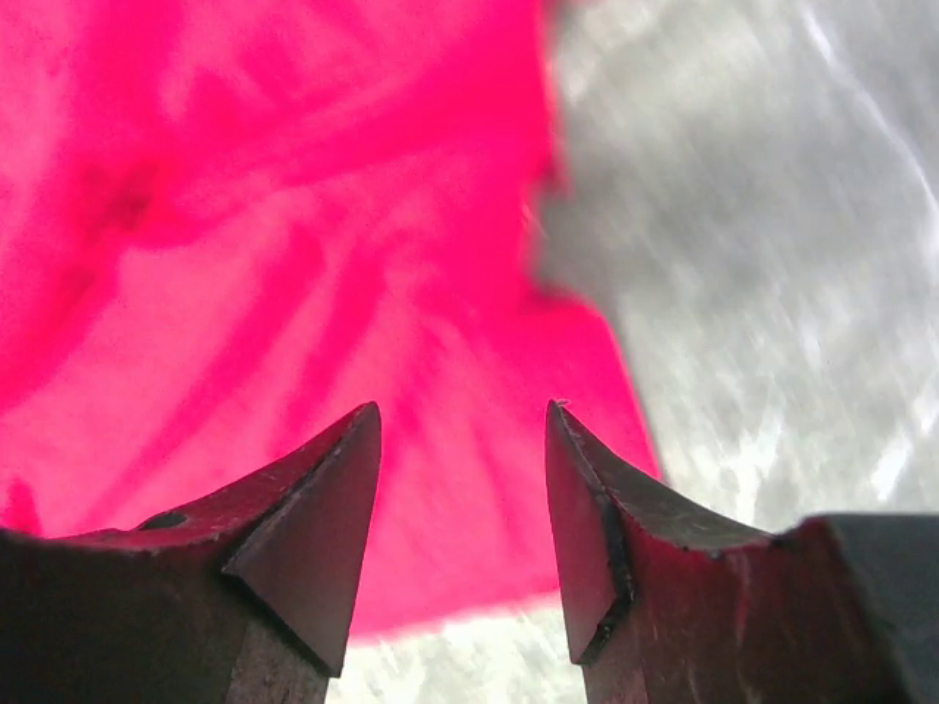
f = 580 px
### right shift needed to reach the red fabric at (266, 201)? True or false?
False

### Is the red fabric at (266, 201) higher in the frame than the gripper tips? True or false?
True

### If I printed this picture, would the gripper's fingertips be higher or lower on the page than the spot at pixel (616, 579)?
Higher

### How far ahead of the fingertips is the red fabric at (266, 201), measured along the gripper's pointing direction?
7.6 cm

